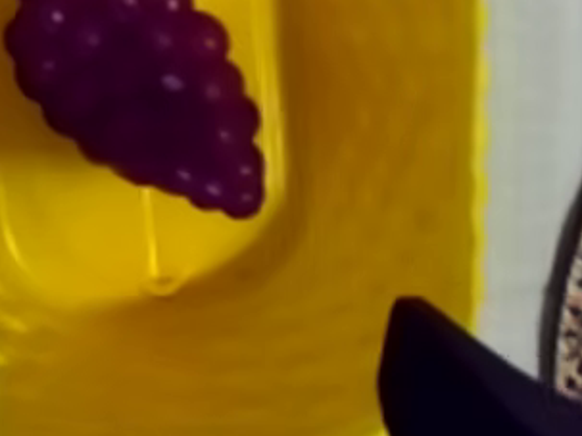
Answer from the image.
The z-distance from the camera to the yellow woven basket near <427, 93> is 21.8 centimeters.
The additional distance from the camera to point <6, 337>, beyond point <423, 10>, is 6.3 centimeters.
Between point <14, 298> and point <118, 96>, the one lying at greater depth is point <14, 298>.
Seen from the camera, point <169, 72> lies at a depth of 24.5 centimeters.
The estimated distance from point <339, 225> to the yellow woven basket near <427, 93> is 8.1 centimeters.
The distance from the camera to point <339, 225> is 28.5 centimeters.
